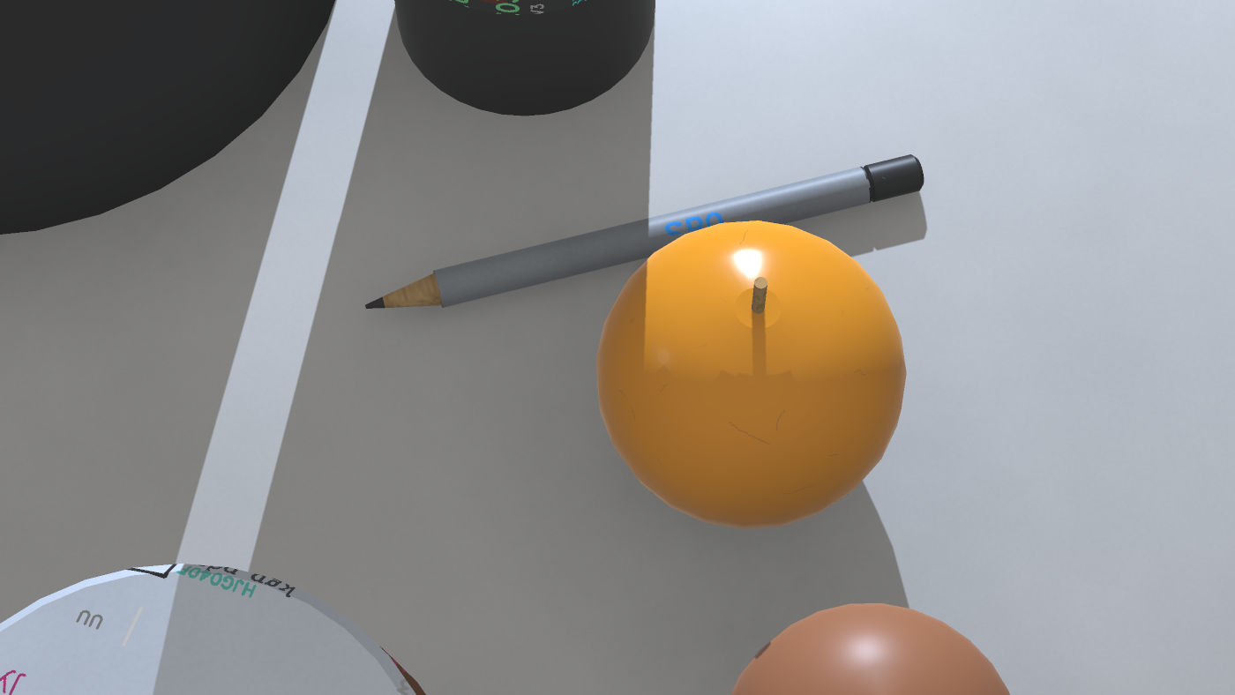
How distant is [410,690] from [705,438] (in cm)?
13.0

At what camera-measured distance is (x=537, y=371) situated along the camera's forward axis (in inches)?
20.47

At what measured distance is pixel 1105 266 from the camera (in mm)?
532

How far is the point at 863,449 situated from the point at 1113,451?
0.071 m

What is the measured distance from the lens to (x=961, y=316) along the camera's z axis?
0.526 m

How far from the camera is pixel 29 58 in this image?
0.478 metres

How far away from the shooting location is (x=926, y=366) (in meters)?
0.521

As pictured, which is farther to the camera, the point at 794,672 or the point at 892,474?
the point at 892,474

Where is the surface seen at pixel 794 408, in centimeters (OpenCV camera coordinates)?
(3.3, 1.2, 45.9)

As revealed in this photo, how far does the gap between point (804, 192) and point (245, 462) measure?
0.134 m

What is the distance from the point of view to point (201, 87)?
0.519 meters

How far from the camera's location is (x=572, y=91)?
0.544 m

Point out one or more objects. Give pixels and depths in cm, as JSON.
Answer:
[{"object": "pen", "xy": [655, 235], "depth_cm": 52.6}]

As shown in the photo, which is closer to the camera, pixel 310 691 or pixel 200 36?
pixel 310 691

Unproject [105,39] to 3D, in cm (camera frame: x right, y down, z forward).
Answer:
(-10.2, -6.1, 48.4)

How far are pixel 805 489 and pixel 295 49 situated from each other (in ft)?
0.537

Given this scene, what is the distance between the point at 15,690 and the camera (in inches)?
13.45
